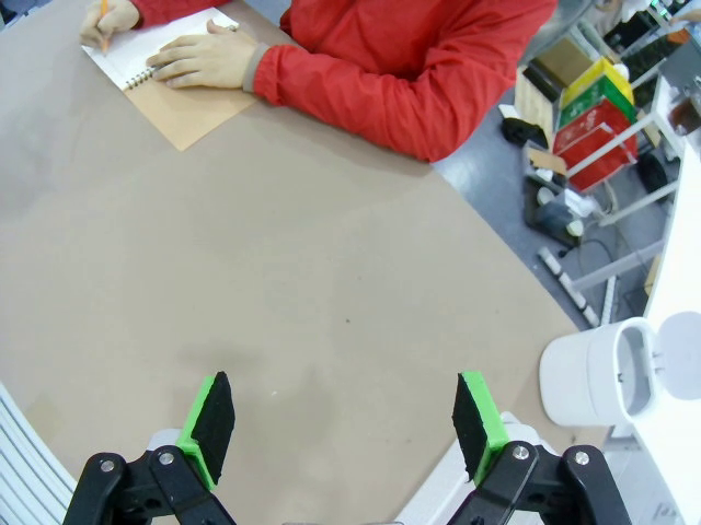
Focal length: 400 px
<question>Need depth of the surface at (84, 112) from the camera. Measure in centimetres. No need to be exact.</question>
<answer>~41 centimetres</answer>
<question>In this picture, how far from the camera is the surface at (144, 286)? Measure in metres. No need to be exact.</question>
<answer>~0.38 metres</answer>
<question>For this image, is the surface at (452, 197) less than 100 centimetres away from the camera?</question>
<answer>Yep</answer>
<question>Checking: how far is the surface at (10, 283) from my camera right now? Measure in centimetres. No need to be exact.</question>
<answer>~33 centimetres</answer>
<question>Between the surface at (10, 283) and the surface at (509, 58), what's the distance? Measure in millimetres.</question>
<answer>~663 millimetres</answer>
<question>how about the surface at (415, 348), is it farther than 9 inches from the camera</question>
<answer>Yep</answer>
